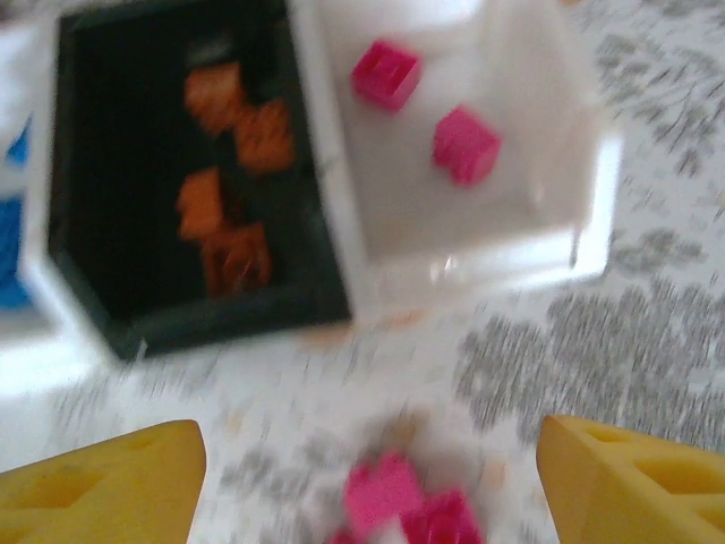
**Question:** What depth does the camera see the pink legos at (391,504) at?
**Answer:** Looks like 18.6 cm.

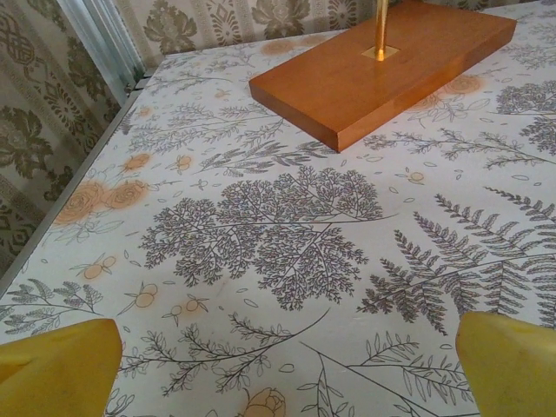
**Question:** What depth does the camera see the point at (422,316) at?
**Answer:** Looks like 16.0 cm.

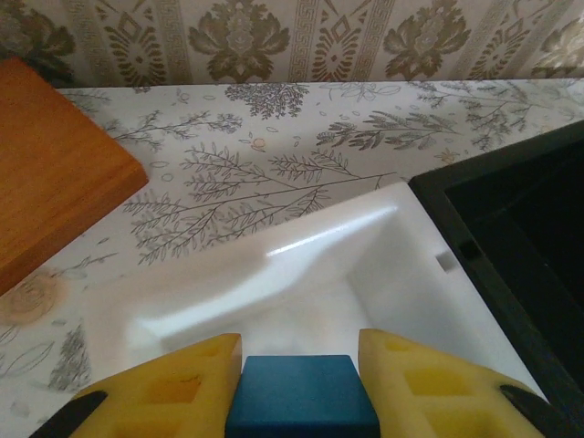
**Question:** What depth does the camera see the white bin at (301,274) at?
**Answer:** Looks like 15.6 cm.

